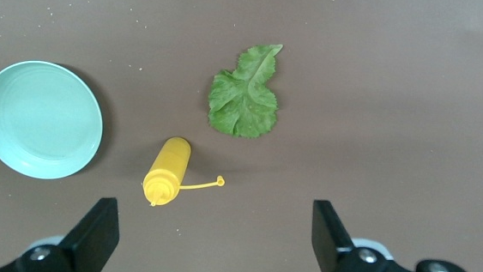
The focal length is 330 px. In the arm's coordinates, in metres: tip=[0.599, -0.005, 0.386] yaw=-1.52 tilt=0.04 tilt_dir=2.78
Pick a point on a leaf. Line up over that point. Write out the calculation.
Leaf: at (243, 105)
Where the gripper would land: (235, 89)
Error right in the image ≈ 0.012 m
Error up in the image ≈ -0.027 m
Image right, in the arm's axes = (cos(yaw), sin(yaw)) = (cos(-1.52), sin(-1.52)) = (0.051, -0.999)
Image up, in the arm's axes = (-sin(yaw), cos(yaw)) = (0.999, 0.051)
Move = error right × image right + error up × image up = 0.012 × (0.051, -0.999) + (-0.027) × (0.999, 0.051) = (-0.026, -0.013) m
New position = tip + move = (0.599, -0.005) + (-0.026, -0.013) = (0.573, -0.018) m
Length of the move = √((-0.026)² + (-0.013)²) = 0.029 m
Lined up already (within 0.02 m)? 0.029 ≥ 0.02, so no
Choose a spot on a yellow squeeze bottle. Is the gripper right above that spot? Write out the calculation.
Yellow squeeze bottle: at (163, 180)
Where the gripper would land: (235, 89)
Error right in the image ≈ -0.090 m
Error up in the image ≈ -0.095 m
Image right, in the arm's axes = (cos(yaw), sin(yaw)) = (cos(-1.52), sin(-1.52)) = (0.051, -0.999)
Image up, in the arm's axes = (-sin(yaw), cos(yaw)) = (0.999, 0.051)
Move = error right × image right + error up × image up = -0.090 × (0.051, -0.999) + (-0.095) × (0.999, 0.051) = (-0.099, 0.085) m
New position = tip + move = (0.599, -0.005) + (-0.099, 0.085) = (0.500, 0.080) m
Length of the move = √((-0.099)² + 0.085²) = 0.130 m
Lined up (within 0.02 m)? 0.130 ≥ 0.02, so no
